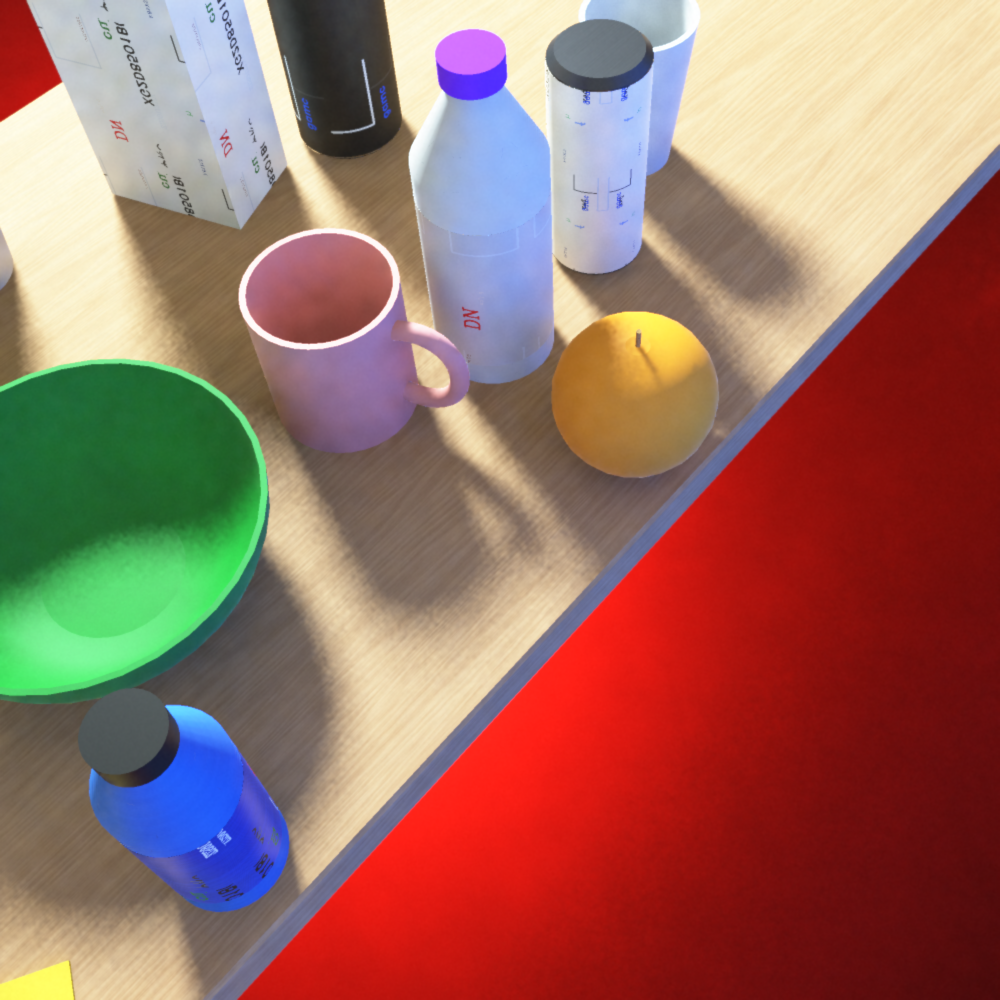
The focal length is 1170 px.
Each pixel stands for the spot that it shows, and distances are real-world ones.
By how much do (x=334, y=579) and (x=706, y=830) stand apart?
73.9cm

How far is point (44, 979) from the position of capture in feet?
1.56

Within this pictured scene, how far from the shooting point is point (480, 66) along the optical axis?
485 millimetres

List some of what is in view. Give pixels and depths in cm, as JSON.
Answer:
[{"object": "bowl", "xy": [119, 524], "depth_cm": 58.8}, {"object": "bottle", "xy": [182, 799], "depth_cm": 40.0}]

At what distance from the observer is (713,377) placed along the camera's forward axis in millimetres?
554

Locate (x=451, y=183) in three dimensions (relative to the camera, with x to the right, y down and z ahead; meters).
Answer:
(-0.022, -0.141, 0.518)

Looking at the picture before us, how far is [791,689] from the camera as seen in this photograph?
125.7 centimetres

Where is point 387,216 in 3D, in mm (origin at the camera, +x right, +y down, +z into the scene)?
(-68, -171, 701)

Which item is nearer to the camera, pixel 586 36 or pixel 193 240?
pixel 586 36

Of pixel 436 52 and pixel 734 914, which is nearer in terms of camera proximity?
pixel 436 52

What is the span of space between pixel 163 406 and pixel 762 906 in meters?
0.83

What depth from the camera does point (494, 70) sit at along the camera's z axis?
0.48m

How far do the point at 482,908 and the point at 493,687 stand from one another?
0.69 metres

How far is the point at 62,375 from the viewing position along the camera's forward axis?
0.57 m

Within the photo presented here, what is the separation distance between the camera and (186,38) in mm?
595

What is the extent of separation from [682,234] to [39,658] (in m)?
0.42

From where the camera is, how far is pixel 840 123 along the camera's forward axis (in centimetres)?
72.3

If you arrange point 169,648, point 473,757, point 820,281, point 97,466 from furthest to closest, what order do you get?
point 473,757, point 820,281, point 97,466, point 169,648
